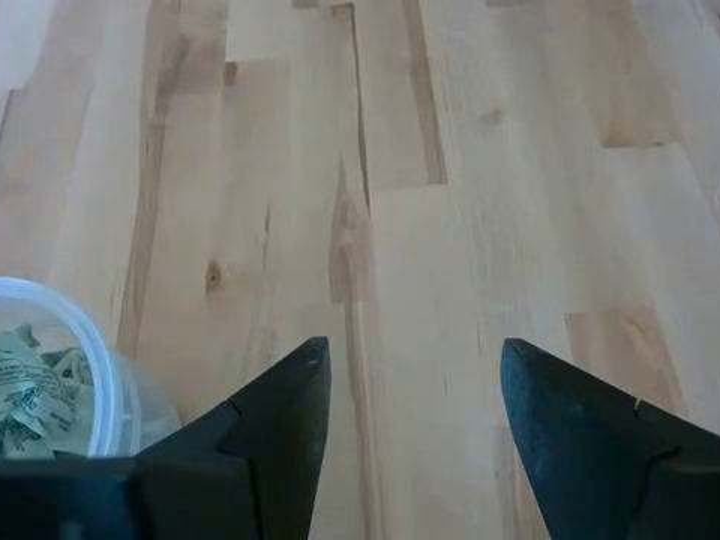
- how far till the fingertips are even with the cup at (2,387)
Tell me briefly.
- Approximately 3.0 centimetres.
- What left-right and up-down translation of the end effector aligns it with the cup at (2,387), leaving depth alone? Tell me briefly.
- Just 12.4 centimetres to the left and 2.8 centimetres down.
